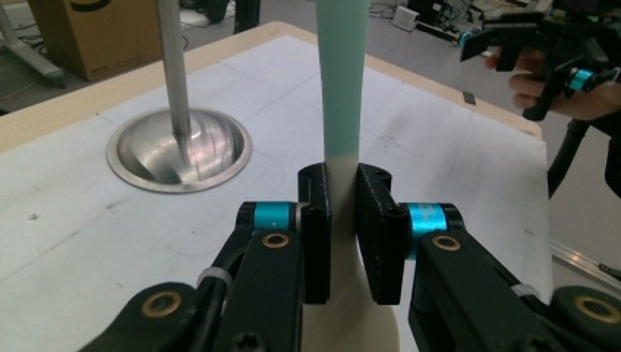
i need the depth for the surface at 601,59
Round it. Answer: 26 centimeters
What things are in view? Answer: Gripper, teal and off-white utensil, metal ladle-like object, table, cardboard box, a hand
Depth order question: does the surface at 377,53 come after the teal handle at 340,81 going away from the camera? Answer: Yes
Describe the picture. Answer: A black gripper holds a long teal and off-white object over a white-topped table, with a shiny metal ladle-like object nearby and a person's hand at the right.
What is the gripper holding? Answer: A long teal and off-white utensil
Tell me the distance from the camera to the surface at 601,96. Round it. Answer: 34 centimeters
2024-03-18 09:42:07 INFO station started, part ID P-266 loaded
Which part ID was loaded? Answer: The part ID loaded was P-266.
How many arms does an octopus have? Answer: Eight
